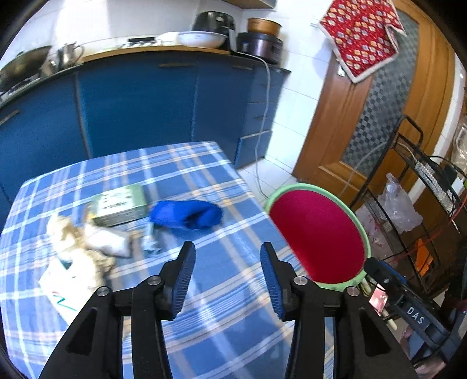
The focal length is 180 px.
Input: I'm wondering whether the blue cloth at (193,215) is less wide than 7.2 cm. Answer yes or no.
Output: Yes
Input: How long is the blue cloth at (193,215) please? Tell me briefly.
Output: Somewhere around 9.4 cm.
